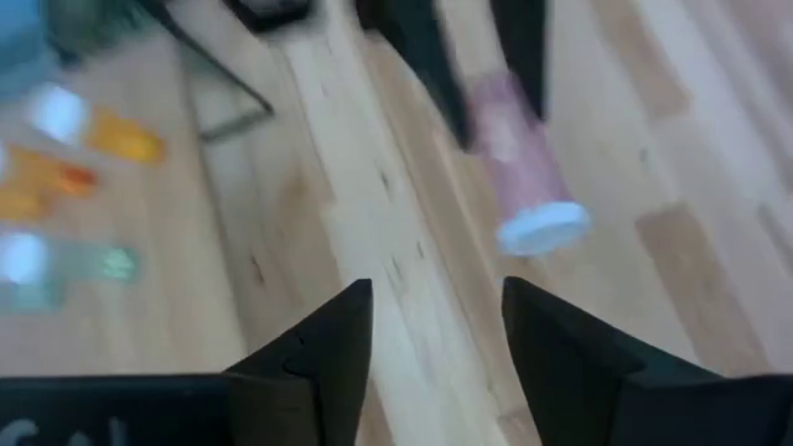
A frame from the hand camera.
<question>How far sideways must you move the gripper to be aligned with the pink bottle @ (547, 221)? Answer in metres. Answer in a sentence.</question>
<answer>The lateral offset of the pink bottle @ (547, 221) from the gripper fingertips is 0.031 m to the right.</answer>
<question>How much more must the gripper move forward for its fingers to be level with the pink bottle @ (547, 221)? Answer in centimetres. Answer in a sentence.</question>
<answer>In the gripper's forward direction, the gap from the tips to the pink bottle @ (547, 221) measures 1.0 cm.</answer>
